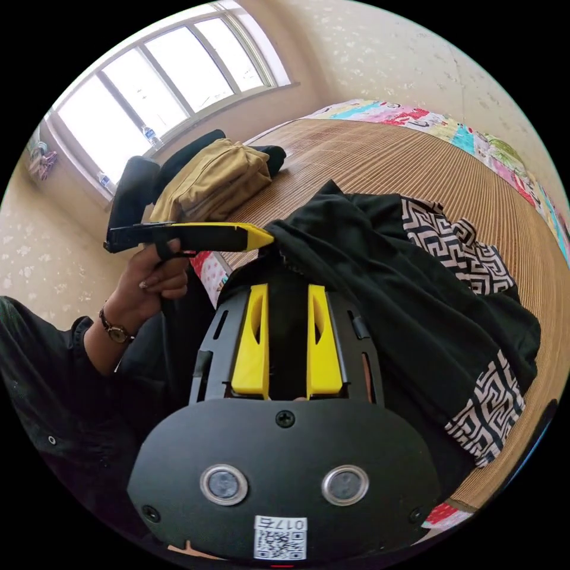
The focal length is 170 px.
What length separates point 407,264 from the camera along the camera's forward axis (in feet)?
0.548

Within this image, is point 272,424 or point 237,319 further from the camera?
point 237,319

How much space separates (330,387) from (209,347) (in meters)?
0.058

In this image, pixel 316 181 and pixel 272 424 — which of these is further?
pixel 316 181

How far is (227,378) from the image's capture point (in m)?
0.061

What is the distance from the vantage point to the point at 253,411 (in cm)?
4.6

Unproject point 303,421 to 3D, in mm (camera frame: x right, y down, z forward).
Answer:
(6, 41, 43)

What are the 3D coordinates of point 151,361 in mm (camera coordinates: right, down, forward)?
(-276, 144, 263)

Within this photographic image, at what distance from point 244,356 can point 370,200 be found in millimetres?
276

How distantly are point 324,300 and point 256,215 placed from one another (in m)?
0.303

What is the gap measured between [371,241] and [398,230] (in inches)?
2.30

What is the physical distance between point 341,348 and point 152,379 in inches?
14.53

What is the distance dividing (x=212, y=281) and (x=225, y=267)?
43 mm

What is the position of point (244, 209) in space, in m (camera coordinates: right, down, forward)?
(-0.096, -0.197, 0.366)

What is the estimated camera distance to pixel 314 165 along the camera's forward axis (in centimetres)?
36.7

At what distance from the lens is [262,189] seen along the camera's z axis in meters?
0.386

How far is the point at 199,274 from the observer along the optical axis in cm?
34.5

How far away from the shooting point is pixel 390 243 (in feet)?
0.597

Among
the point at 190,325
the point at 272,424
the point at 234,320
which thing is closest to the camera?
the point at 272,424

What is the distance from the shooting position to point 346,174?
309 millimetres

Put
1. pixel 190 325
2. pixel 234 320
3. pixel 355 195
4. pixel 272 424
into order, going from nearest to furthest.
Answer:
pixel 272 424
pixel 234 320
pixel 355 195
pixel 190 325

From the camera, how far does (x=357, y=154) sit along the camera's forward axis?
0.341m

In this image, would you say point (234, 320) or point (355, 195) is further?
point (355, 195)
